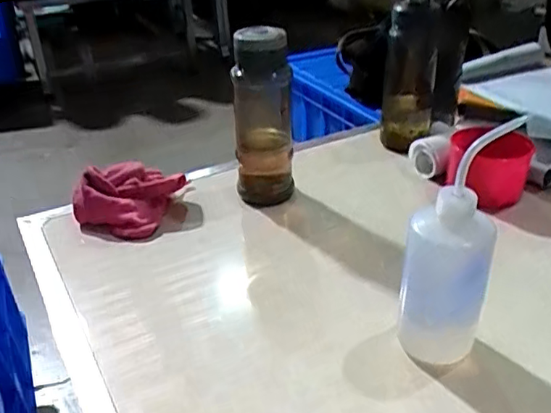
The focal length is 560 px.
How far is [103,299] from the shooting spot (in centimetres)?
74.8

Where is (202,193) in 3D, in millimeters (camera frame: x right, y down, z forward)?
(-107, -19, 821)

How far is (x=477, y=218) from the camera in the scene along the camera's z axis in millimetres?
455

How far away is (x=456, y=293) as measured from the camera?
1.600 feet

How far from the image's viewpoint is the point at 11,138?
2.365m

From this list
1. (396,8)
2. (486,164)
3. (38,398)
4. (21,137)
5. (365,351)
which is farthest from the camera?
(21,137)

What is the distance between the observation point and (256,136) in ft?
2.421

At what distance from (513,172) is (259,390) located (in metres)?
0.442

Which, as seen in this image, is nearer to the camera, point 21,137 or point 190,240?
point 190,240

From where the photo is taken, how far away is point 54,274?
744 mm

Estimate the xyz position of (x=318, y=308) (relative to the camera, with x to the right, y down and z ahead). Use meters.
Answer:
(0.043, 0.102, 0.564)

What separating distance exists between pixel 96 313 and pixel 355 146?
1.539 feet

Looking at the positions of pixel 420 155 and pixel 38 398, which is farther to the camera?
pixel 38 398

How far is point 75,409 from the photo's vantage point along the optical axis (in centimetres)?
105.6

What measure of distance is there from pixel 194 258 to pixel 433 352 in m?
0.343

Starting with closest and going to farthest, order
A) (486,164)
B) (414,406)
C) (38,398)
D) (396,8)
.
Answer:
1. (414,406)
2. (486,164)
3. (396,8)
4. (38,398)

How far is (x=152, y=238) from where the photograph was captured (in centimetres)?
71.2

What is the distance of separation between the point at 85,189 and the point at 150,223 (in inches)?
3.95

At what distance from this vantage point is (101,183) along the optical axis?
720mm

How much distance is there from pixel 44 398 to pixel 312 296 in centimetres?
77.8

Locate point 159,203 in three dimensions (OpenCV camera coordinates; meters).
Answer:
(-0.154, -0.003, 0.748)

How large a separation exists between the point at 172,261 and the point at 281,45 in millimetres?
306
